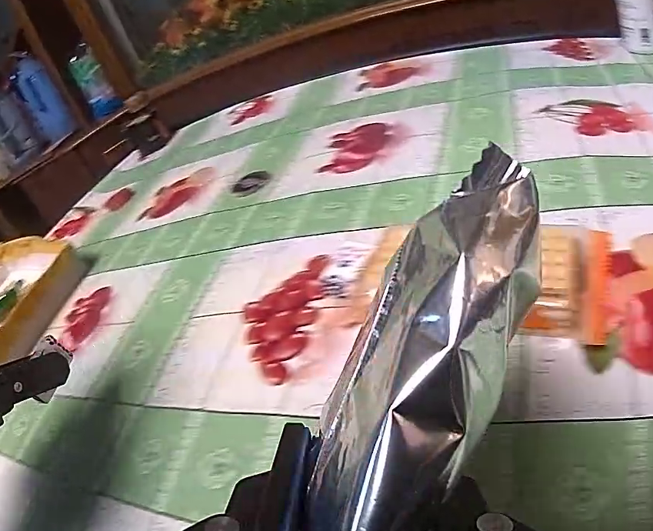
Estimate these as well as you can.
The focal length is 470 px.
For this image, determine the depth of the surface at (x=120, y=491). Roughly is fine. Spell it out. twenty-one centimetres
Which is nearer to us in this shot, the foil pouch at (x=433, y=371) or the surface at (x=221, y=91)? the foil pouch at (x=433, y=371)
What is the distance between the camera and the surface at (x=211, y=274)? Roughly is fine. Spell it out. thirty-three centimetres
